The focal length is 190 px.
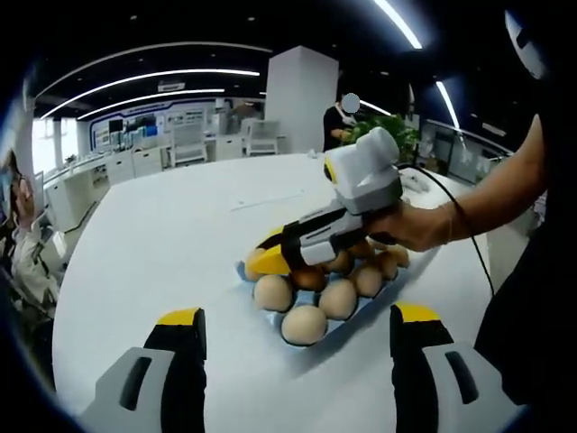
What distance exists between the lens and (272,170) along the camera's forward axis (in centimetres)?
81.2

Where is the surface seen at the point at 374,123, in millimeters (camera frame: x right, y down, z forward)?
(380, -463, 778)

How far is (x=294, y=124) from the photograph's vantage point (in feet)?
9.904

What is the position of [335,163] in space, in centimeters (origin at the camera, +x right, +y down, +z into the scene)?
(3.9, -5.5, 17.8)

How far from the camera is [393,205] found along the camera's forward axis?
0.184 metres

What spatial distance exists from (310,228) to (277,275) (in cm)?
7.1

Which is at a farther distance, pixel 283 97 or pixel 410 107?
pixel 283 97

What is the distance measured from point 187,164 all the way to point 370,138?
2.504m

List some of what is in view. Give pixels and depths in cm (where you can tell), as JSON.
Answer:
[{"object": "blue egg tray", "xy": [338, 330]}, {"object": "white table", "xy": [153, 253], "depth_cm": 27.8}, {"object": "green plant", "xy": [392, 131]}]

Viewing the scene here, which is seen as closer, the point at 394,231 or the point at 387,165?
the point at 387,165

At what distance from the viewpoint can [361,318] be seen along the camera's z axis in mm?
210

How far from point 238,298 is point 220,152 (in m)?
2.544

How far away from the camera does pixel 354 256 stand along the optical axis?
256mm

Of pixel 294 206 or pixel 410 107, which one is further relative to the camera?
pixel 410 107

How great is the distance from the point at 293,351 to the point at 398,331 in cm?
13.8

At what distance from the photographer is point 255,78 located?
4708 mm

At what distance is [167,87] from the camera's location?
3801mm

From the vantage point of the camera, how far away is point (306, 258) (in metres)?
0.189
